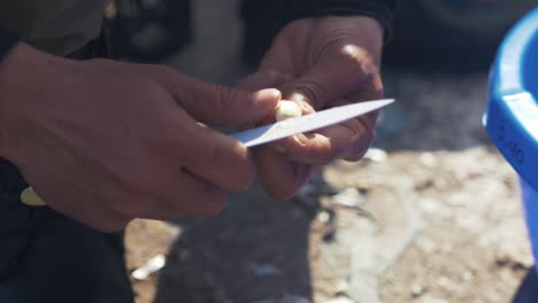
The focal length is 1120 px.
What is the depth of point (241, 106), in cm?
57.6
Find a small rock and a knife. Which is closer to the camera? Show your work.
Small rock: pixel (150, 267), depth ~ 79.6 cm
Knife: pixel (273, 133), depth ~ 56.5 cm
Depths: 56.5 < 79.6
Closer to the camera: knife
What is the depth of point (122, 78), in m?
0.555
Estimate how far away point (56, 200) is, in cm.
56.8
